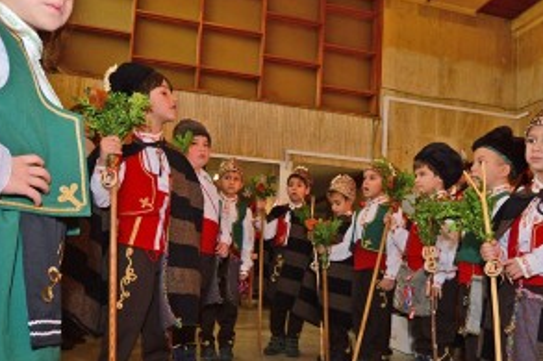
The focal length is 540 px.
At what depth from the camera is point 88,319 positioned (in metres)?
2.92

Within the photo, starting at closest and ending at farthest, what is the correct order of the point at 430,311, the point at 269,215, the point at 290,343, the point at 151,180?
the point at 151,180 < the point at 430,311 < the point at 290,343 < the point at 269,215

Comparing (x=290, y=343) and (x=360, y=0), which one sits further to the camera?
(x=360, y=0)

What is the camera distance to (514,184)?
334 centimetres

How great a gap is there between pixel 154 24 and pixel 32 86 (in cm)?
1005

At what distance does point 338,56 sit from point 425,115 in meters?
2.20

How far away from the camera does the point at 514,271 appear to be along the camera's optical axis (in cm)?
233

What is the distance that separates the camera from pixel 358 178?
1096cm

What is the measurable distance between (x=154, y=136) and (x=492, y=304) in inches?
79.6

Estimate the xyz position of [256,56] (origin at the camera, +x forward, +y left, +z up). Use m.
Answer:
(11.26, 0.25, 2.44)

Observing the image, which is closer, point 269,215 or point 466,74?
point 269,215

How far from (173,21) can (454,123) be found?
5995mm

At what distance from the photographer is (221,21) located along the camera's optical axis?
36.6ft

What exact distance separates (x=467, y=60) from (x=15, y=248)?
38.5 ft

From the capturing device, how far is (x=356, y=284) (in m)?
4.60

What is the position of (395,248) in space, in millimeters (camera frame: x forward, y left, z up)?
(4089, -975, -538)

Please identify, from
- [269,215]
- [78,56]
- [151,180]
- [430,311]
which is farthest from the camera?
[78,56]

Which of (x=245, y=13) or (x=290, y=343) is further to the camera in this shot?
(x=245, y=13)

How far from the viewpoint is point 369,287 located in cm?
435

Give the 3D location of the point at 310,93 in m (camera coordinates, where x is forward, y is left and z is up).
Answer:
(11.32, -0.84, 1.75)

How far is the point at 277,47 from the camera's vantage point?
37.1 feet

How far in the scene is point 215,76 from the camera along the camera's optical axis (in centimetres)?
1099

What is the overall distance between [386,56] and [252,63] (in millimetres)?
2754
